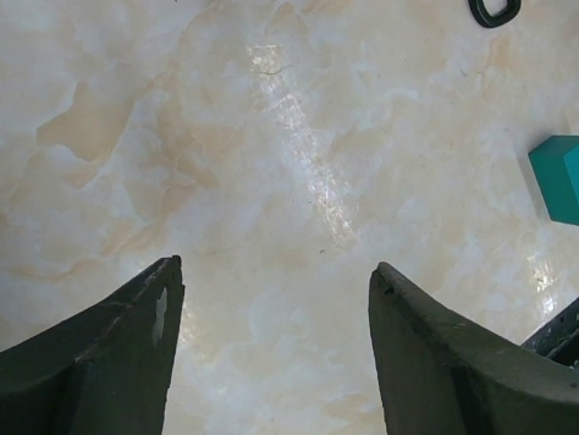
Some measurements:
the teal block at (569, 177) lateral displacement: right 17.4 centimetres
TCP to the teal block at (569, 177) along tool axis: 12.9 centimetres
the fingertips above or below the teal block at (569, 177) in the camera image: below
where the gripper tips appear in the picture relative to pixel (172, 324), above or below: above
